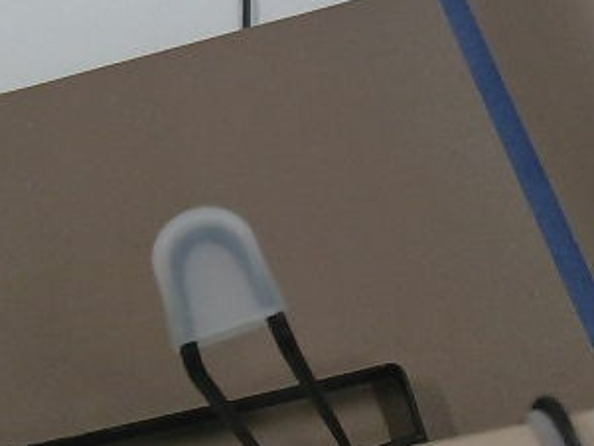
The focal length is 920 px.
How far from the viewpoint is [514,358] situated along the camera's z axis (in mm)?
317

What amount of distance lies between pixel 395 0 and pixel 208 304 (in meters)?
0.255

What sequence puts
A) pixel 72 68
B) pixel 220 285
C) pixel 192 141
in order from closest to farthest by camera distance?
1. pixel 220 285
2. pixel 192 141
3. pixel 72 68

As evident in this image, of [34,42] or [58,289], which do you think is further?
[34,42]

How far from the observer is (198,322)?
0.520 feet

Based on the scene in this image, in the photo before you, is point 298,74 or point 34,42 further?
point 34,42

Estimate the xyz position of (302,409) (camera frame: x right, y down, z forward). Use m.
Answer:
(0.002, 0.064, 0.313)

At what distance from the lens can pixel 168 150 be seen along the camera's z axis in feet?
1.185

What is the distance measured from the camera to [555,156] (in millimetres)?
350

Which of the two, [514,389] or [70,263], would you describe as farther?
[70,263]

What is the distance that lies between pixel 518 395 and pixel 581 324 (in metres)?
0.035

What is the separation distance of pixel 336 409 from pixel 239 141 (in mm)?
114

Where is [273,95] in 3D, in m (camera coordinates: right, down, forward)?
(-0.010, -0.051, 0.369)

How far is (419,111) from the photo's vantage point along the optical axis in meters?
0.362

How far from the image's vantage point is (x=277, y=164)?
0.355m

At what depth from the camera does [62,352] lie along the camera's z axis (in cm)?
32.7

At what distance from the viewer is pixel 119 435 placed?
30.8 cm

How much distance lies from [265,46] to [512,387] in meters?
0.169

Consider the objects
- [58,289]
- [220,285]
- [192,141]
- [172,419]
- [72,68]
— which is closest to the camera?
[220,285]

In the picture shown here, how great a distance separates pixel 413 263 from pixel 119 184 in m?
0.117

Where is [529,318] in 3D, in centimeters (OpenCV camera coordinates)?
(8.2, 3.4, 32.3)

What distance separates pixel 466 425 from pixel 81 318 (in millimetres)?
142

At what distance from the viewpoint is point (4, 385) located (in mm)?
323
